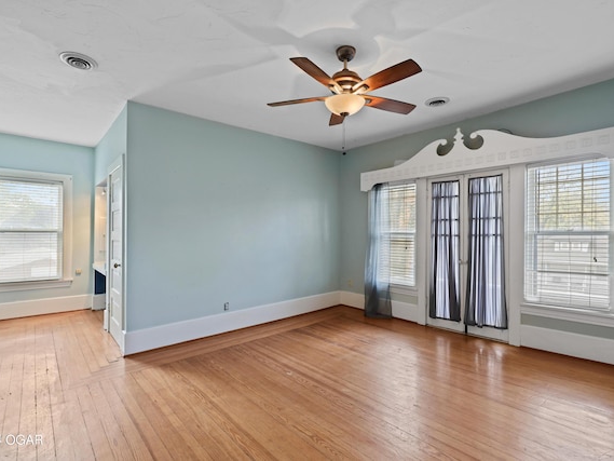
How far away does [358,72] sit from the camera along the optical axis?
9.94 feet

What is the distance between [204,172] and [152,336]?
210cm

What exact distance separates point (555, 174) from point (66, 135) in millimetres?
6648

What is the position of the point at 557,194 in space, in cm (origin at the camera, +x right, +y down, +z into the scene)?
(280, -40, 359)

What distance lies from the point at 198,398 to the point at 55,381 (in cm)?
143

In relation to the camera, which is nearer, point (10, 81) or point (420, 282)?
point (10, 81)

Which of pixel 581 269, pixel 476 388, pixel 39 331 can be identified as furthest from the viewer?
pixel 39 331

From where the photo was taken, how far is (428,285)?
4.67 metres

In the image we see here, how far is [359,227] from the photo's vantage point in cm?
569

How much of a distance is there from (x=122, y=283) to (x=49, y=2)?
8.74 feet

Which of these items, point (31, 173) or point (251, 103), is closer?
point (251, 103)

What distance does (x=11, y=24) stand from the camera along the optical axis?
228cm

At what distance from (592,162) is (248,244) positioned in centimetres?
415

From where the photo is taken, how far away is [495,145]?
390 centimetres

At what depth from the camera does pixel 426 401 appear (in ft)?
8.59

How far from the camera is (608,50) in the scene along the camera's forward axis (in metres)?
2.69

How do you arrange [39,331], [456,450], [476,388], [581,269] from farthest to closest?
[39,331]
[581,269]
[476,388]
[456,450]

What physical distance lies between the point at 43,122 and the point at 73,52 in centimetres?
237

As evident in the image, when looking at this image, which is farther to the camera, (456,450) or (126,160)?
(126,160)

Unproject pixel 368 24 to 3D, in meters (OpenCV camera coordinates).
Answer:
(0.44, -1.49, 2.32)

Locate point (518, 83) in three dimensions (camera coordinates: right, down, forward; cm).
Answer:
(216, -150, 329)

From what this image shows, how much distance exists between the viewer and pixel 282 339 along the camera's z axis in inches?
162

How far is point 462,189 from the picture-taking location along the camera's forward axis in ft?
14.2
